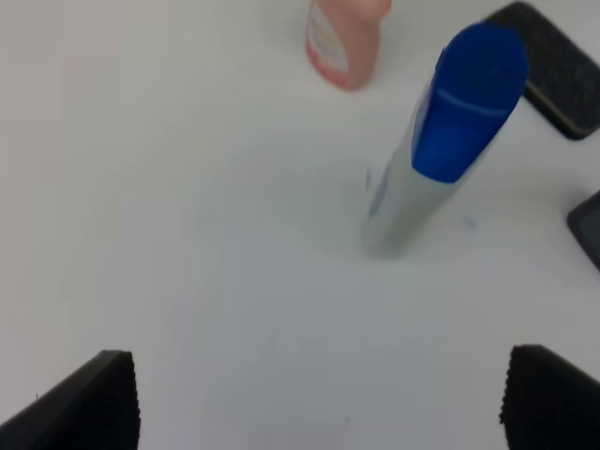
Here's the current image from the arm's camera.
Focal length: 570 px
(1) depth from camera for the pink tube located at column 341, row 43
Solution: Looks like 35.2 cm.
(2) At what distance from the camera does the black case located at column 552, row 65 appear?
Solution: 38.7 cm or so.
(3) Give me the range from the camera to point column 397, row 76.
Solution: The depth is 38.2 cm.
